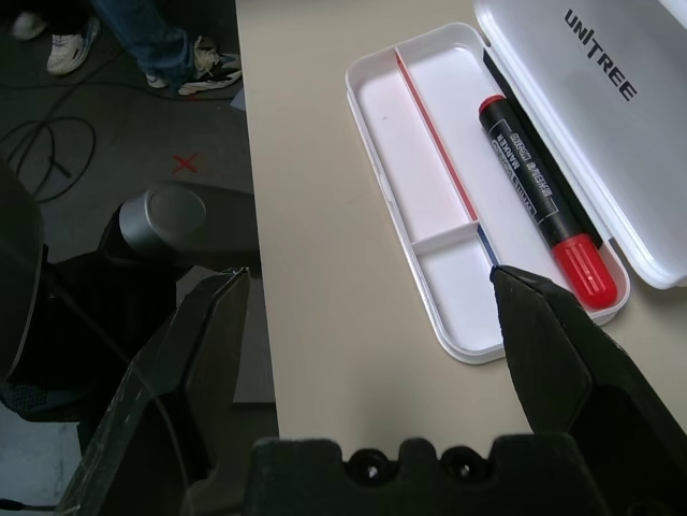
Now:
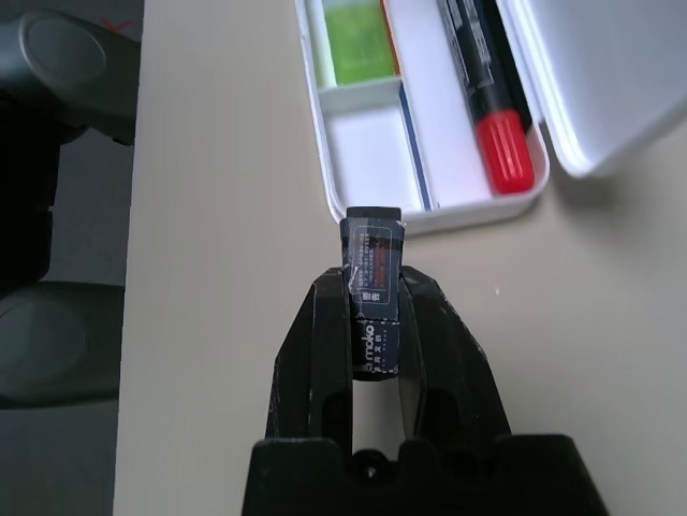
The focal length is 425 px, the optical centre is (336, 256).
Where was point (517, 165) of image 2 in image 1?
[599, 281]
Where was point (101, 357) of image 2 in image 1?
[231, 475]
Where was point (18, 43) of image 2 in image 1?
[144, 214]
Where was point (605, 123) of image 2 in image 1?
[673, 246]
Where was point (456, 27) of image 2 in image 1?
[514, 167]
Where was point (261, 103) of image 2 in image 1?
[362, 254]
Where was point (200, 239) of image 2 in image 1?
[332, 378]
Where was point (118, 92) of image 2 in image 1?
[217, 234]
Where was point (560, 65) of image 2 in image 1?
[617, 192]
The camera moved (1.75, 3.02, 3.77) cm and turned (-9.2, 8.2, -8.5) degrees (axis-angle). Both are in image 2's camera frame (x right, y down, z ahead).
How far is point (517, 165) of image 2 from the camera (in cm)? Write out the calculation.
In image 1: (599, 281)
Lens distortion: small
Corrected for the turn = (599, 281) rotated by (9.2, -8.2, 8.5) degrees = (520, 245)
Parallax in y = 245 − 165 = 80 px
Pixels from centre = 245 − 256 = -11 px
Depth = (focal length × move down − pixels from centre × move ahead) / parallax = (425 × 3.02 − (-11) × 3.77) / 80 = (1283.5 − (-41.47)) / 80 = 1324.97 / 80 = 16.6 cm
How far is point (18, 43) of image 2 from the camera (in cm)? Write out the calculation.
In image 1: (144, 214)
Lens distortion: small
Corrected for the turn = (144, 214) rotated by (9.2, -8.2, 8.5) degrees = (71, 100)
Parallax in y = 100 − 43 = 57 px
Pixels from centre = 100 − 256 = -156 px
Depth = (focal length × move down − pixels from centre × move ahead) / parallax = (425 × 3.02 − (-156) × 3.77) / 57 = (1283.5 − (-588.12)) / 57 = 1871.62 / 57 = 32.8 cm
